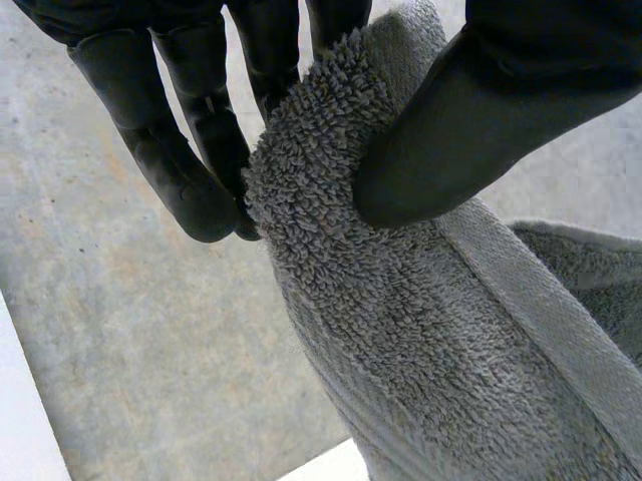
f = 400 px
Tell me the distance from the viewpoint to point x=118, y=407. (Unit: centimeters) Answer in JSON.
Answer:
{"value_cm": 60.7}
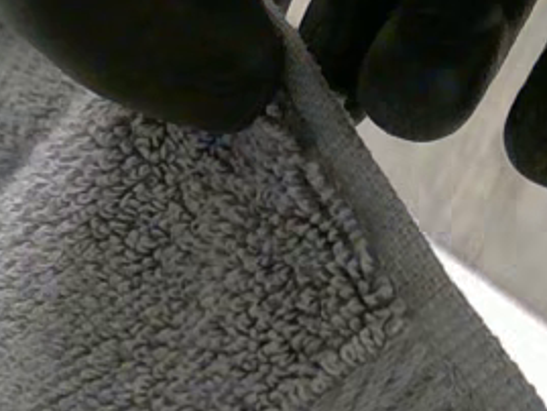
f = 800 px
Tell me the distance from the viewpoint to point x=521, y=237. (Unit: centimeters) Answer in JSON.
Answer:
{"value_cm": 67.4}
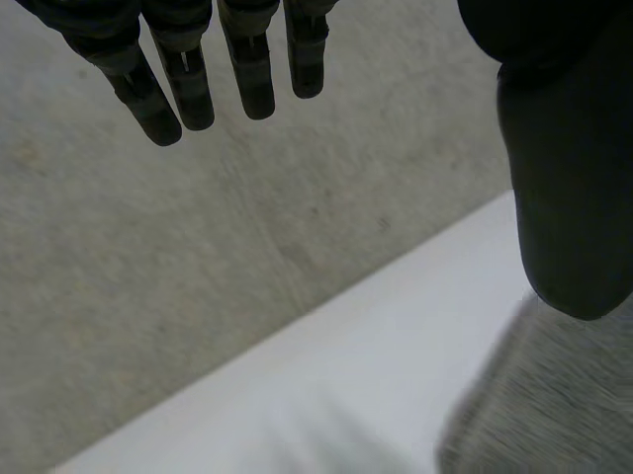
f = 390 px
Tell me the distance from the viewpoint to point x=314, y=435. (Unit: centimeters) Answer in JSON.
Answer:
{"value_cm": 31.2}
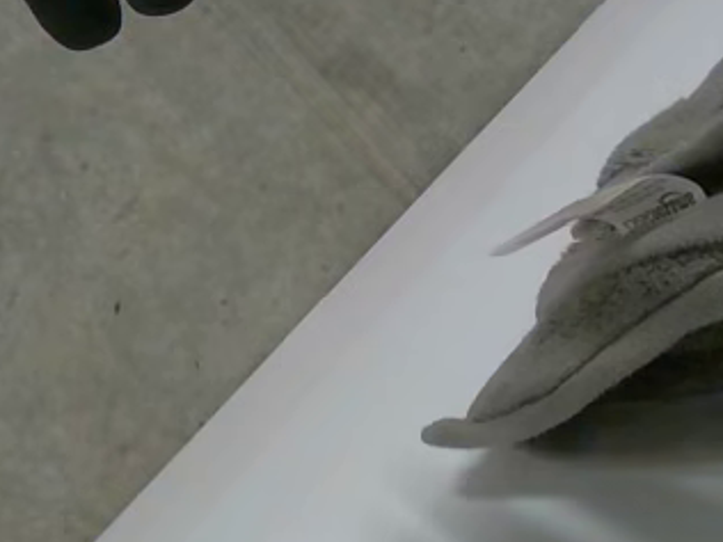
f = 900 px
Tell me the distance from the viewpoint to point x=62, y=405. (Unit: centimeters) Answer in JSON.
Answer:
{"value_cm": 61.5}
